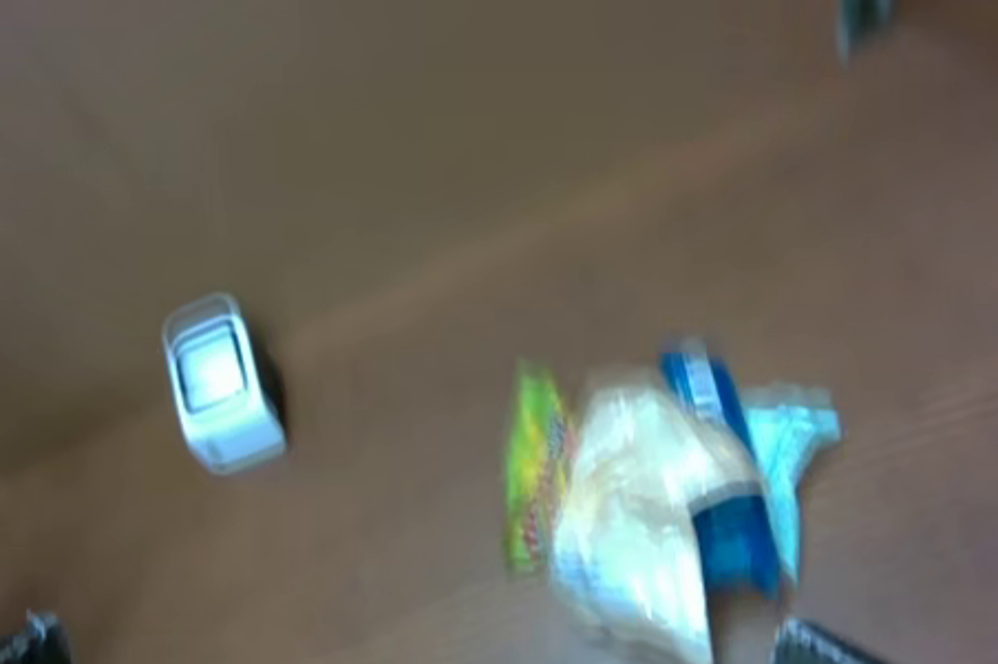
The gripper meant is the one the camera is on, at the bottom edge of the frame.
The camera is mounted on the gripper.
### How much farther forward along the gripper's axis is the blue packet at pixel (729, 526) than the fingertips?
Close to 29.4 cm.

### How far to the left or right of where the gripper is pointing is the blue packet at pixel (729, 526)?
It's 19.0 cm right.

